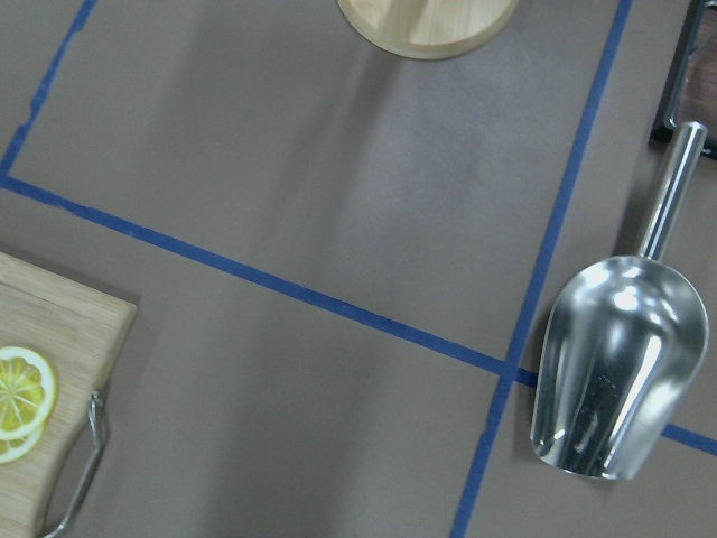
Question: Estimate the distance from the camera to the spot at <165, 198>. (Unit: centimeters) Leave out the unit.
Answer: 38.4

Question: distance from camera to the spot at <117, 399>? (Unit: centimeters) Leave out the unit.
Answer: 36.0

Question: Depth of the spot at <137, 193> from the viewer? (Unit: centimeters) Leave out the unit.
Answer: 38.5

